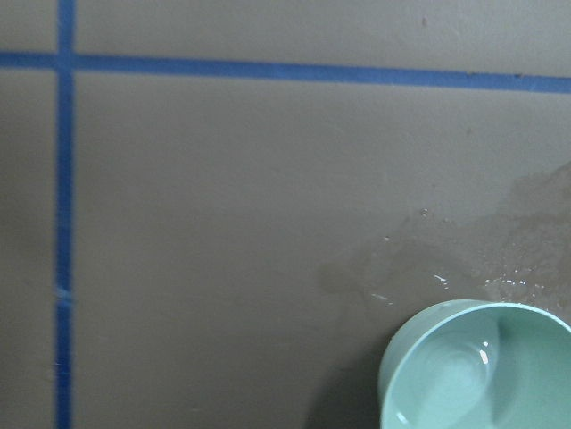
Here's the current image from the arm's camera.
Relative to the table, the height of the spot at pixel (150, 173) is 0 millimetres.
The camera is 244 millimetres above the table.
